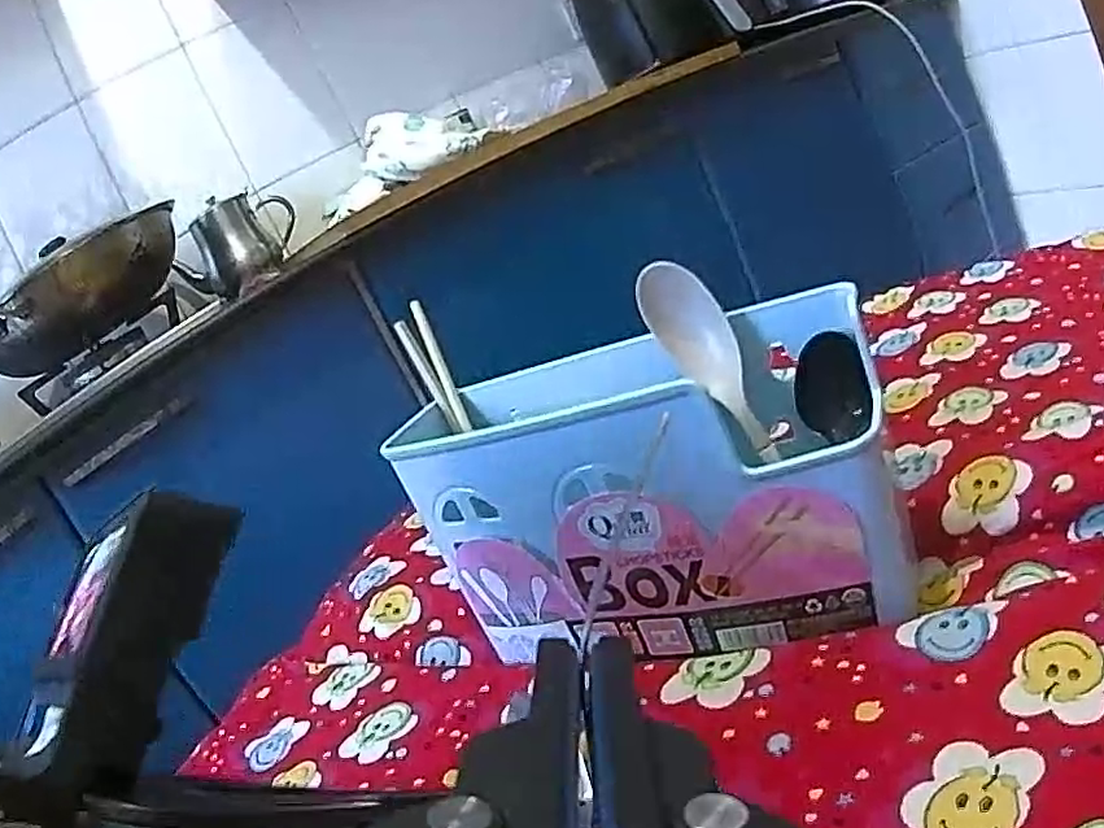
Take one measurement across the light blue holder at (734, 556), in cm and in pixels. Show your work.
Real size: about 12.7 cm
Opposite edges: (613, 346), (689, 656)
Size in pixels = sqrt((689 - 613)^2 + (656 - 346)^2) = 319 px
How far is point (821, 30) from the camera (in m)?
1.05
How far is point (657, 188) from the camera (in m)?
0.95
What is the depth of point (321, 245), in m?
0.75
